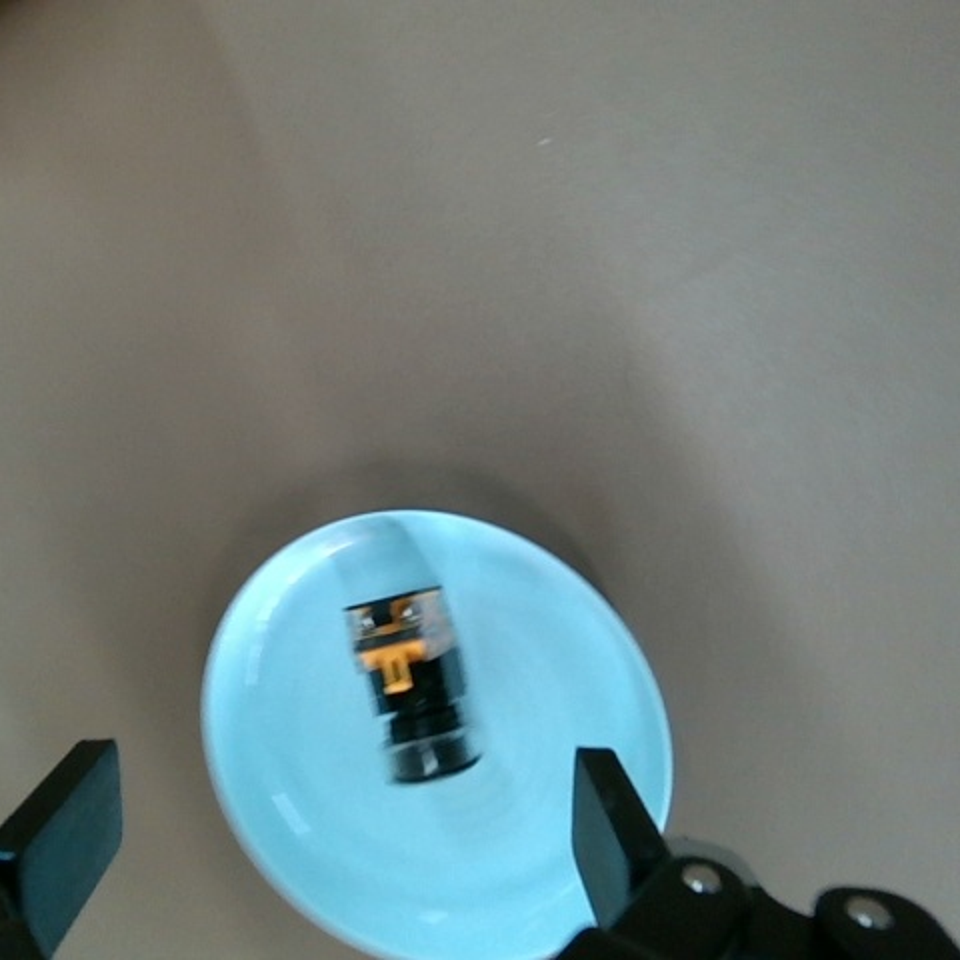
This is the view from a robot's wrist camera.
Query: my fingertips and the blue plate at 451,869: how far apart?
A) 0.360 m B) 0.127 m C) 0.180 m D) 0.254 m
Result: C) 0.180 m
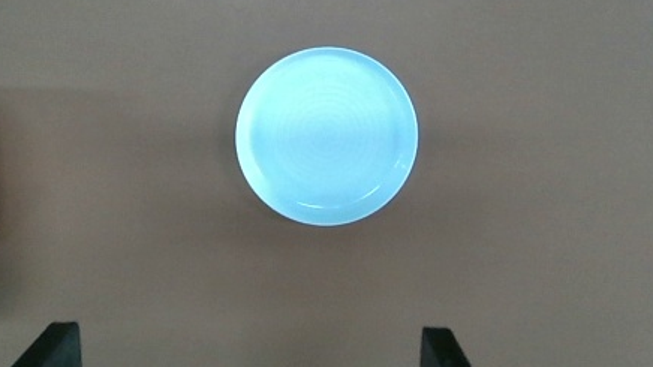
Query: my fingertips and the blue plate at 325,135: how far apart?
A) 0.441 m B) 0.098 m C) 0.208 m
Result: A) 0.441 m
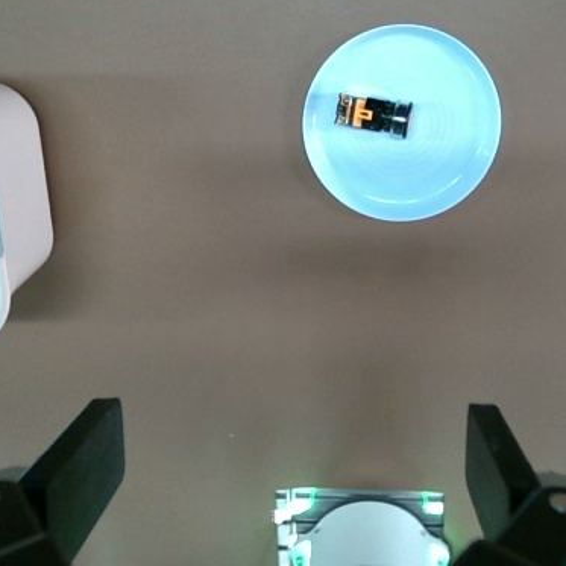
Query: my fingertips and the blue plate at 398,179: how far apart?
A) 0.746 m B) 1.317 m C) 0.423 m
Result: C) 0.423 m
